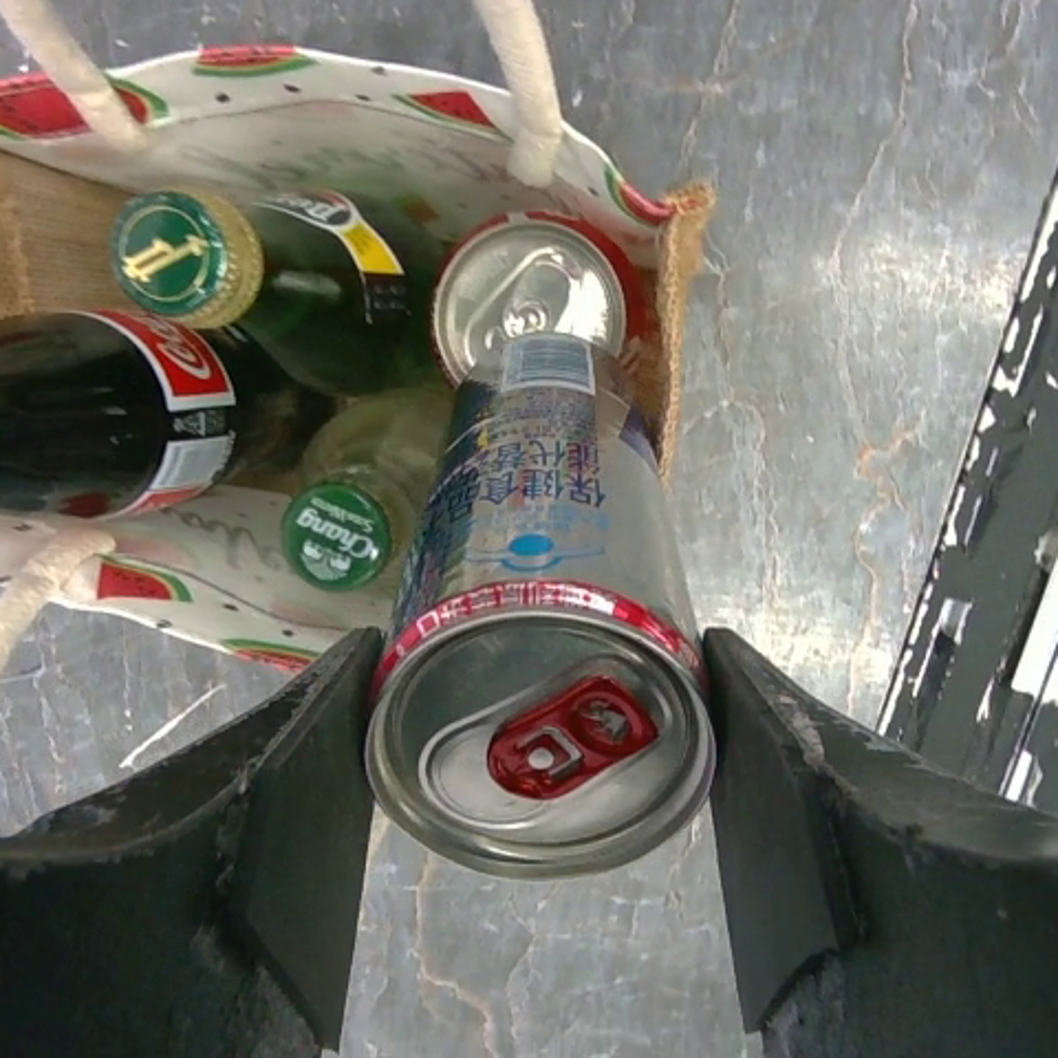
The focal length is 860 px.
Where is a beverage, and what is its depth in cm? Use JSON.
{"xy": [65, 413], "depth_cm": 19.5}
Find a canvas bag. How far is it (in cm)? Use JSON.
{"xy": [25, 166], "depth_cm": 24.4}
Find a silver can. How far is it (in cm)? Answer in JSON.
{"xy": [538, 743], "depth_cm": 12.3}
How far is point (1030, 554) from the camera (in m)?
0.355
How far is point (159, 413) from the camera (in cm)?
22.0
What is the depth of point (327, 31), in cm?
33.8
